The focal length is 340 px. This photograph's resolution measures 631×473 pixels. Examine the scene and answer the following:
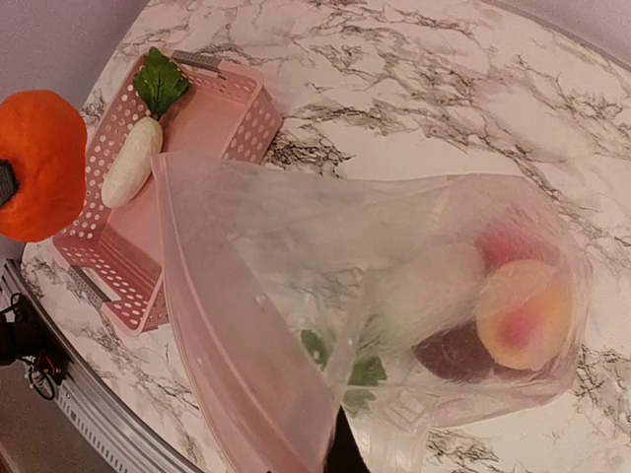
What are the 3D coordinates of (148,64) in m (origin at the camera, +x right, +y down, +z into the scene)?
(-0.200, -0.213, 0.361)

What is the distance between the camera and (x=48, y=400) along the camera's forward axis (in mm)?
444

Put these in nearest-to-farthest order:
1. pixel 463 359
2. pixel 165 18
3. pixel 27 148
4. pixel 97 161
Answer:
1. pixel 27 148
2. pixel 463 359
3. pixel 97 161
4. pixel 165 18

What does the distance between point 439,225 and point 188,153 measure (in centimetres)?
30.6

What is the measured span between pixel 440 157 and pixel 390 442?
11.47 inches

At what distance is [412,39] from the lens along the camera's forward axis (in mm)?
347

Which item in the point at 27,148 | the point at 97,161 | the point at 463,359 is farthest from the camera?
the point at 97,161

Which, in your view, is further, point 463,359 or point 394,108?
point 394,108

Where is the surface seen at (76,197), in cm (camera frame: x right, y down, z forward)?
(-11.7, -1.8, 14.4)

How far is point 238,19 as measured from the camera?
42.7 cm

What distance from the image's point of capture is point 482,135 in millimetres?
312

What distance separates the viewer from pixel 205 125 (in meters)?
0.405

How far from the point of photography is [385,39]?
1.170ft

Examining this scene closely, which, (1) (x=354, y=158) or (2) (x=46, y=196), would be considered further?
(1) (x=354, y=158)

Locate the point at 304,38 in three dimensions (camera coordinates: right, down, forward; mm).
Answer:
(-4, -249, 388)

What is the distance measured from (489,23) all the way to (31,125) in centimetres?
45.8

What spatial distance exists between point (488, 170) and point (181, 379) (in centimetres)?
41.8

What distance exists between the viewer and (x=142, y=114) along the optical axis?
407mm

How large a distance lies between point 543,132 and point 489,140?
0.067 metres

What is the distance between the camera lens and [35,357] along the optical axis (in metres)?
0.439

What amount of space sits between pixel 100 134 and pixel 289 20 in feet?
0.958

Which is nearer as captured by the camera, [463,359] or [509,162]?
[463,359]

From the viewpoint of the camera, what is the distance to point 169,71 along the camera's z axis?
14.49 inches
